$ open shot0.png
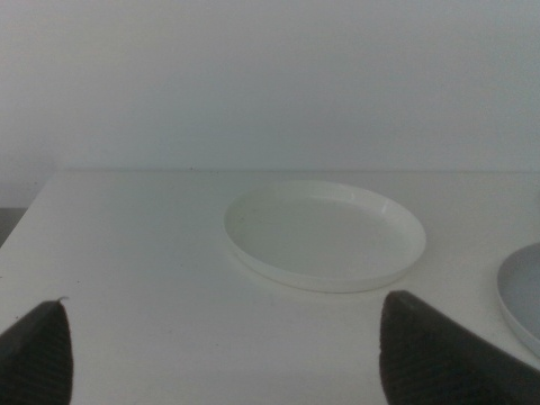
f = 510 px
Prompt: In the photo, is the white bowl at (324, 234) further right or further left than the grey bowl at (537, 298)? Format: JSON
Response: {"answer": "left"}

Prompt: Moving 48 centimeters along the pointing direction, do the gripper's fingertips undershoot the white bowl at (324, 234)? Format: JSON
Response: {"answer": false}

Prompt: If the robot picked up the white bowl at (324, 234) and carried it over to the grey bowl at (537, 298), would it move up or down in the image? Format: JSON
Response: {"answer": "down"}

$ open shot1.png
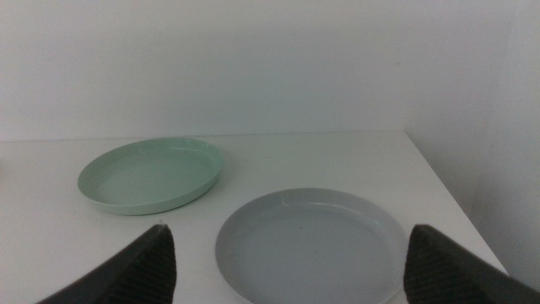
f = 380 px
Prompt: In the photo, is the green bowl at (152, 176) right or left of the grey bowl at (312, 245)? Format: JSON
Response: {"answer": "left"}

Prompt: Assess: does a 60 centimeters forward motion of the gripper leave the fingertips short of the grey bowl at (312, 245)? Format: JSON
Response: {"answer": false}

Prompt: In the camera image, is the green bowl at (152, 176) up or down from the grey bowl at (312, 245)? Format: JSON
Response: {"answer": "up"}

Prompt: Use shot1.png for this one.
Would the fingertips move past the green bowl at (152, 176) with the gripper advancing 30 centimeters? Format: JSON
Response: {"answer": false}

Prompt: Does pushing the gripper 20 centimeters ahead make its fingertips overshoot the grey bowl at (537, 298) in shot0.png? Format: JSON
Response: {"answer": false}

